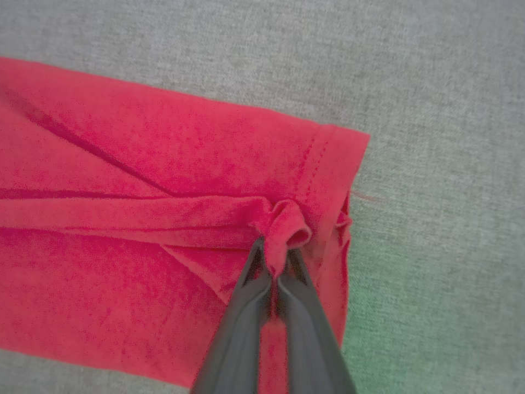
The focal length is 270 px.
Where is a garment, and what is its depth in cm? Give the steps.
Pixel: (105, 187)
Endpoints: (95, 367), (151, 87)
Size in the image = √((151 − 95)² + (367 − 87)²) = 286 px
True size ≈ 11.7 cm
Distance from the camera = focal length × true size ÷ size in the image = 270 × 11.7 ÷ 286 = 11.0 cm
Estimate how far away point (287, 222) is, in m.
0.089
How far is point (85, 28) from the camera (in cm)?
12.9
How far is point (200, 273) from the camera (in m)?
0.103
